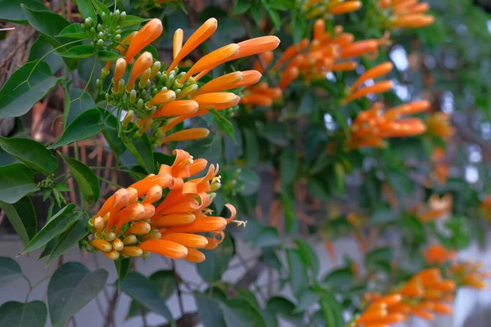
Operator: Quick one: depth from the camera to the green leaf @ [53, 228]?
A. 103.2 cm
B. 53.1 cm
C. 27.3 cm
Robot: B. 53.1 cm
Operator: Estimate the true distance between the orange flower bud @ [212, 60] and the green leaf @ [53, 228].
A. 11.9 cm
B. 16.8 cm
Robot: B. 16.8 cm
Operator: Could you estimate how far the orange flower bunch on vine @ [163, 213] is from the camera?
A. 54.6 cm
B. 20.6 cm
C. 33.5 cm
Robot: A. 54.6 cm
